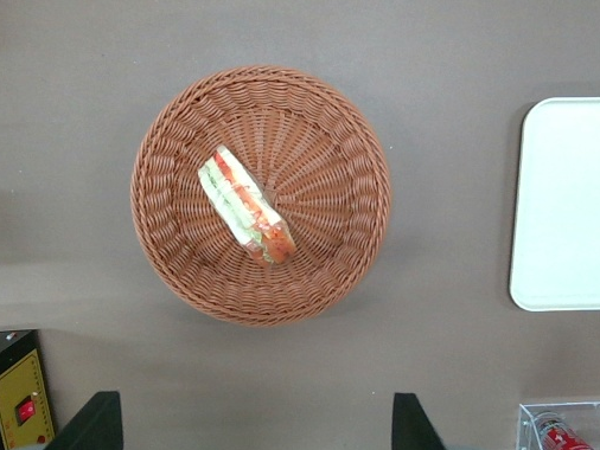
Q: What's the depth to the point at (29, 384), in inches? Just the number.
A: 22.2
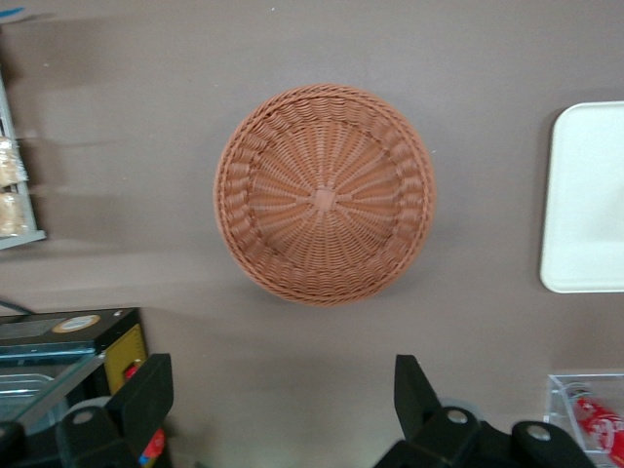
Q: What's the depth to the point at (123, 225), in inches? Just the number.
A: 23.1
